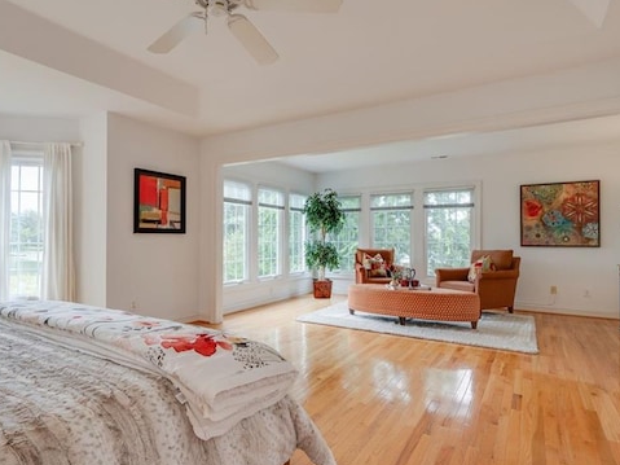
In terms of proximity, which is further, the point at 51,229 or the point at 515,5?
the point at 51,229

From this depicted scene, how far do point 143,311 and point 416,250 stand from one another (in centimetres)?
477

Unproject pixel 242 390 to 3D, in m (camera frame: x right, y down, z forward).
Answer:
(-0.25, 0.58, 1.39)

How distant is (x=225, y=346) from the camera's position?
5.01ft

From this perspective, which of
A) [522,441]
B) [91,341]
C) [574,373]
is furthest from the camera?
[574,373]

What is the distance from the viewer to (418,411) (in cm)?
259

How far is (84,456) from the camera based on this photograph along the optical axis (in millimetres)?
1001

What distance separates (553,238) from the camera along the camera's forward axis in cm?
609

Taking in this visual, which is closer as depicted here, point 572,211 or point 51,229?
point 51,229

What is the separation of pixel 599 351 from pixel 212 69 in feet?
15.0

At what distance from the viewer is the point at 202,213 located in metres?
4.88

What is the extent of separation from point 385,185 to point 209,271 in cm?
395

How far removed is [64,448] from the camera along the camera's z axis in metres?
0.97

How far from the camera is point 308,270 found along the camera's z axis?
7.85 metres

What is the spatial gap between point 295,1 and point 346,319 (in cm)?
406

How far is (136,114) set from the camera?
3.81 meters

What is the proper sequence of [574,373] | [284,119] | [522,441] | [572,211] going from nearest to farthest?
[522,441], [574,373], [284,119], [572,211]

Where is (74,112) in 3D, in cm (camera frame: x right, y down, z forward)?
(-241, -123, 369)

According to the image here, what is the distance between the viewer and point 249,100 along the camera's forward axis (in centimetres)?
384

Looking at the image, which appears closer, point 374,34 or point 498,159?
point 374,34

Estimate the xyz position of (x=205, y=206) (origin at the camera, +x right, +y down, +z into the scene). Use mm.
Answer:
(-1368, -337, 4852)

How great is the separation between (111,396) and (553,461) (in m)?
2.16

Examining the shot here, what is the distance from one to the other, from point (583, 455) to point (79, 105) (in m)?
4.55
